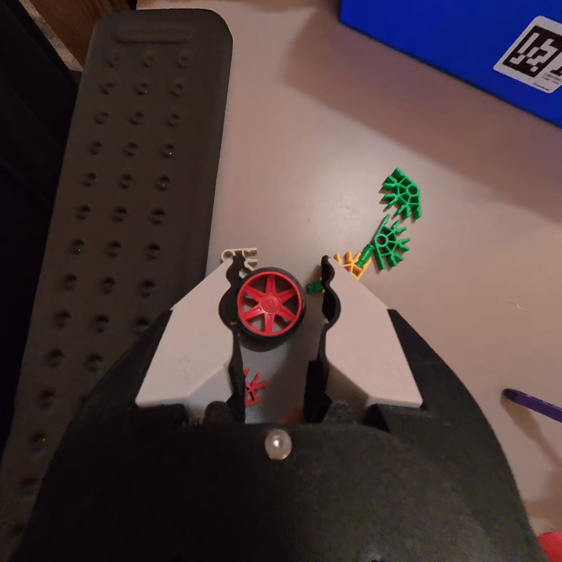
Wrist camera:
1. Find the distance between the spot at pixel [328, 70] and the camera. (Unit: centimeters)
17.8 cm
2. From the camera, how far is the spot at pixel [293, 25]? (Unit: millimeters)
184 mm
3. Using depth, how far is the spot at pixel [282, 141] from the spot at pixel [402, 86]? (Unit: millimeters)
100 mm
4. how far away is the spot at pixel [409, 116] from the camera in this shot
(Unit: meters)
0.173 m
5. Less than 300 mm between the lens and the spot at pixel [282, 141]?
yes
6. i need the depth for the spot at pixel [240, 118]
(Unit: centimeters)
17.4 cm
